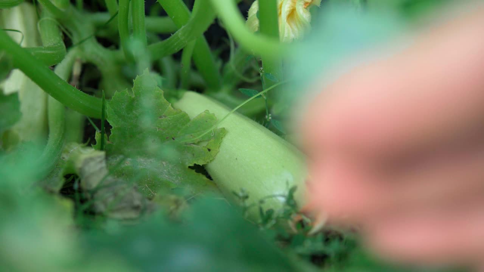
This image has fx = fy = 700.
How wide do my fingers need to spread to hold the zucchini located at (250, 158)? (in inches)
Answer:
3.0 inches.
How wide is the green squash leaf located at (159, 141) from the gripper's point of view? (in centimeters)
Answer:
13.2 centimeters.
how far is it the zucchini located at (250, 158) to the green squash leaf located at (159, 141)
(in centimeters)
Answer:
9.1 centimeters.
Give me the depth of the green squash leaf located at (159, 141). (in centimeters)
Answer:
68.9 centimeters.
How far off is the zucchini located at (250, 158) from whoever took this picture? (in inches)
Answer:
27.1 inches.
